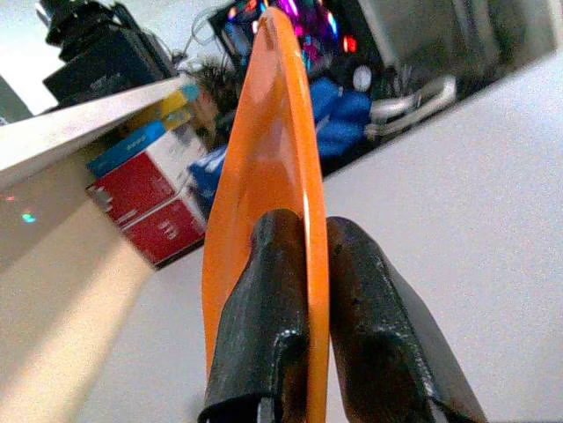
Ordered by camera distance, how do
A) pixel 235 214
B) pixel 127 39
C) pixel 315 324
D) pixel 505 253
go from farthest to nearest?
pixel 127 39 → pixel 505 253 → pixel 235 214 → pixel 315 324

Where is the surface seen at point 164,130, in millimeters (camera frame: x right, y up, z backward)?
(-260, 177, -792)

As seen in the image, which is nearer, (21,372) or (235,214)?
(235,214)

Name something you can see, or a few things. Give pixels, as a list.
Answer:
- plate (264,175)

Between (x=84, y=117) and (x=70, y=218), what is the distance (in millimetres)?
247

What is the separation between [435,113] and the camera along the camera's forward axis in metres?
0.661

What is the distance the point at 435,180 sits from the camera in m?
0.454

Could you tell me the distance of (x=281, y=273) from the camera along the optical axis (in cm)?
6.7

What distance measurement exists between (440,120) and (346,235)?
0.591 meters

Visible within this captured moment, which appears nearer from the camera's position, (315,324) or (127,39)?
(315,324)

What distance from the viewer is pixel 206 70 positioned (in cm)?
115.4

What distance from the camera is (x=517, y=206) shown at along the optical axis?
341 mm

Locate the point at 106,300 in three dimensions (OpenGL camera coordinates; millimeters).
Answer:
(-299, -155, -607)

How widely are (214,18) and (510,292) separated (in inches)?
43.01

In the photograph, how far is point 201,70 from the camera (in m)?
1.141

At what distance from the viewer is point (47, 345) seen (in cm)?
47.4

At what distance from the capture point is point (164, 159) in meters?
0.719

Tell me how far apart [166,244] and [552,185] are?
2.114ft
